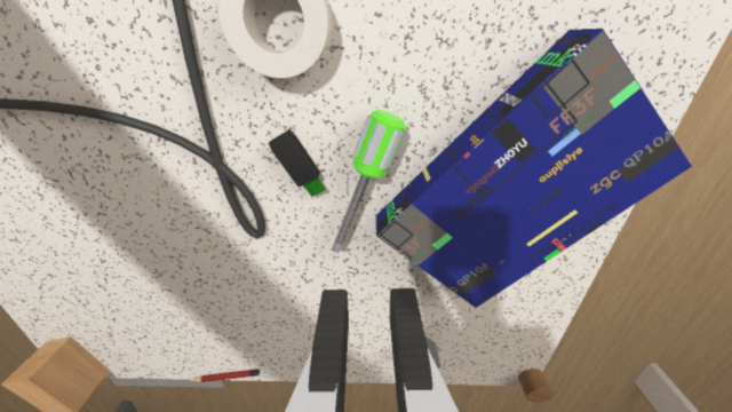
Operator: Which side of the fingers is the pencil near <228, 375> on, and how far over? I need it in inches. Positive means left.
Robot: 6.3
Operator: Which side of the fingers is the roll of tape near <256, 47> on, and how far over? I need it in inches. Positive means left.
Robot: 2.4
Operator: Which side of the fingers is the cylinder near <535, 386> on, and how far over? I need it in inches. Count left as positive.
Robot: -7.3
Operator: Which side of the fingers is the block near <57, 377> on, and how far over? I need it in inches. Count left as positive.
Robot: 12.2
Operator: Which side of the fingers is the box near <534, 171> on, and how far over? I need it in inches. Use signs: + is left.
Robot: -4.2
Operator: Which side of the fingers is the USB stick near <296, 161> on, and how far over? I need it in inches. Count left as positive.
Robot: 1.9
